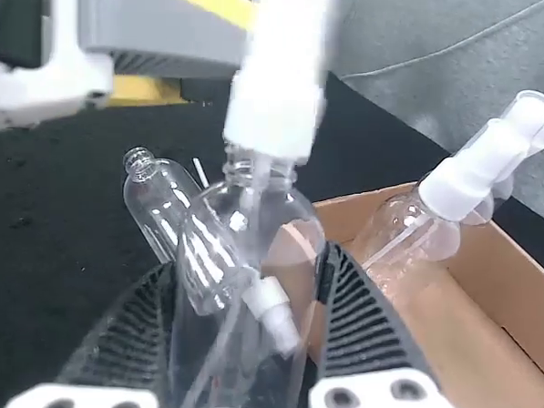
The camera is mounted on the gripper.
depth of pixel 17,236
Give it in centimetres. About 21.7 centimetres from the camera.
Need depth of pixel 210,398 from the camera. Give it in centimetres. It's about 12.9 centimetres away.
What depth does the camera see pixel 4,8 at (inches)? It's 2.8 inches away.
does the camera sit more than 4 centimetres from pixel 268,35 Yes
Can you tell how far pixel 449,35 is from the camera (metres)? I'd estimate 0.386 metres.
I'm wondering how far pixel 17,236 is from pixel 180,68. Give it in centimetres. approx 17.1 centimetres
